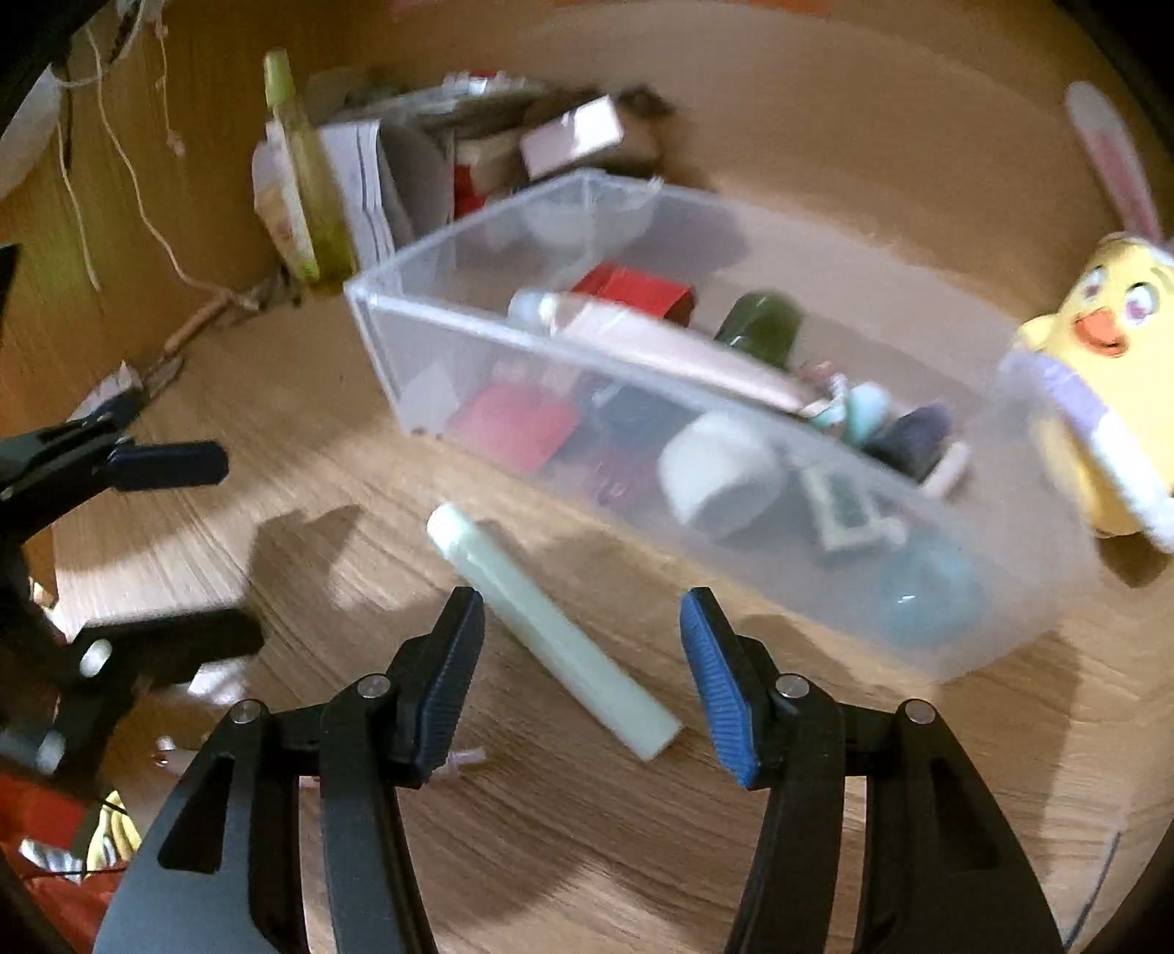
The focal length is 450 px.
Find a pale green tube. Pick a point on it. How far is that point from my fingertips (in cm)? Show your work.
Where the fingertips would meet: at (582, 612), depth ≈ 12.9 cm
Pale green tube: at (609, 693), depth ≈ 11.5 cm
Forward = object depth - fingertip depth = 11.5 - 12.9 = -1.4 cm
Right of the fingertips ≈ 0.7 cm
Down from the fingertips ≈ 2.0 cm
Distance = sqrt(forward^2 + right^2 + down^2) = sqrt((-1.4)^2 + 0.7^2 + 2.0^2) = 2.5 cm
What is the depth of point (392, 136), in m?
0.197
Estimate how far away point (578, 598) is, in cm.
14.8
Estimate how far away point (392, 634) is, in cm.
14.1
